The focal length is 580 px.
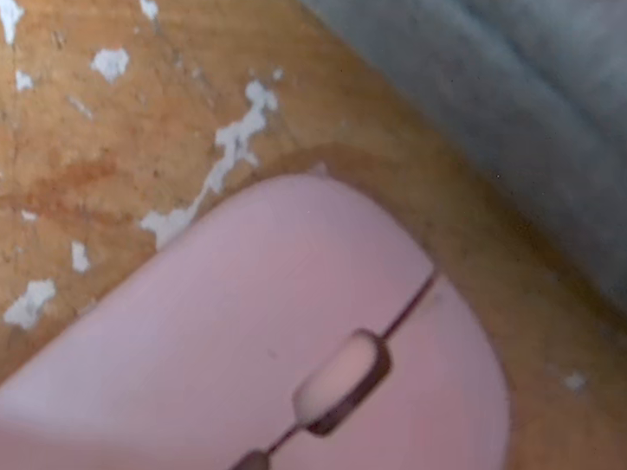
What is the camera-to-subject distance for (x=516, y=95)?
0.096 meters

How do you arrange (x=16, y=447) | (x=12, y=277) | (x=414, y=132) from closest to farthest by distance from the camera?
(x=16, y=447) < (x=12, y=277) < (x=414, y=132)

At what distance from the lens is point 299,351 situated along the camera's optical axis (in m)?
0.086

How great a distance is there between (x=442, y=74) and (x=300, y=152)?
24 mm

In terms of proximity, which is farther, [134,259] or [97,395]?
[134,259]

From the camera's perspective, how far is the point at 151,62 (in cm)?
10.3

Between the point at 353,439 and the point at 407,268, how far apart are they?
0.025m

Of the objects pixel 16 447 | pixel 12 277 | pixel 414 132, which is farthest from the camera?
pixel 414 132

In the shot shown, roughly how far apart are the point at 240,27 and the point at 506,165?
48 millimetres

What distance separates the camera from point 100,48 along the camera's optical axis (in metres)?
0.101

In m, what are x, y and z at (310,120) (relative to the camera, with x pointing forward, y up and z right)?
(0.110, 0.019, -0.001)

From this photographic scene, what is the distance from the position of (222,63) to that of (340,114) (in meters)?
0.023

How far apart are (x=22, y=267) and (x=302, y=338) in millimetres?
50

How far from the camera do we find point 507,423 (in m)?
0.100

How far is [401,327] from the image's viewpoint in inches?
3.63

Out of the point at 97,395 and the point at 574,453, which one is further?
the point at 574,453

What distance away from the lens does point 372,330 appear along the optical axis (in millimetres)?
90

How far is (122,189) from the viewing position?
100 mm

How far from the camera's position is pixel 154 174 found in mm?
102

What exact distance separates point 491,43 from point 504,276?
1.55 inches

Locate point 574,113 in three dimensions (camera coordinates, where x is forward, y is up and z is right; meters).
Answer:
(0.095, 0.015, 0.033)

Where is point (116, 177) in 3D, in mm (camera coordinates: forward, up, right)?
(100, 10, -35)

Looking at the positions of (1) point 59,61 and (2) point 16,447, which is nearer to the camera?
(2) point 16,447
